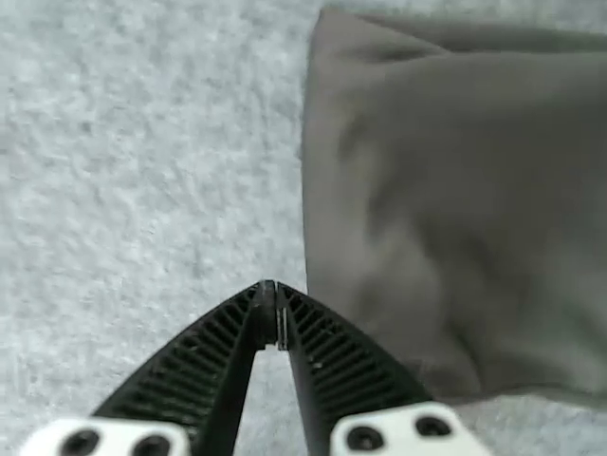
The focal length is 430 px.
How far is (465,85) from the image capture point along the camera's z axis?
154 millimetres

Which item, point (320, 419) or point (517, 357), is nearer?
point (320, 419)

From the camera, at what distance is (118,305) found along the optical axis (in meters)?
0.199

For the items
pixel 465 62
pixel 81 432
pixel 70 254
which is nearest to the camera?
pixel 81 432

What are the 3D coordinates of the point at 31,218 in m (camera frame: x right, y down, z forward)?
(-0.108, -0.002, 0.179)

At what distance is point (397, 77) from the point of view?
153mm

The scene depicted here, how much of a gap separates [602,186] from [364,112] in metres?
0.098

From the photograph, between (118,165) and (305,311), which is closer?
(305,311)

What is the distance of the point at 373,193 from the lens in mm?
167

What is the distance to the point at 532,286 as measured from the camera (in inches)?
7.16

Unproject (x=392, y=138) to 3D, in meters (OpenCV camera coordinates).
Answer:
(0.037, -0.031, 0.160)

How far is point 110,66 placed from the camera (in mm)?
154

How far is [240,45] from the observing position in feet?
0.495

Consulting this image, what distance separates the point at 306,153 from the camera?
16.5 cm

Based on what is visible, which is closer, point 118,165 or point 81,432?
point 81,432

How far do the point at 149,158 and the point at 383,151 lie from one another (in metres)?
0.090

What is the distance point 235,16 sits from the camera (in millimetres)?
148

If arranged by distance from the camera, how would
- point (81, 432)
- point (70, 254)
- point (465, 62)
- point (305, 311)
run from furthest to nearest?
point (70, 254) > point (465, 62) > point (305, 311) > point (81, 432)

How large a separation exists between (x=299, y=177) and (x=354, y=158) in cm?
2.3

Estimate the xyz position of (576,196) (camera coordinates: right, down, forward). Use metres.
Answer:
(0.111, -0.010, 0.169)

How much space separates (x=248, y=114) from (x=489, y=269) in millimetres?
116

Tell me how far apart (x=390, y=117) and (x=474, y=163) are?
0.124 ft

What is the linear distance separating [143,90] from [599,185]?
6.95 inches
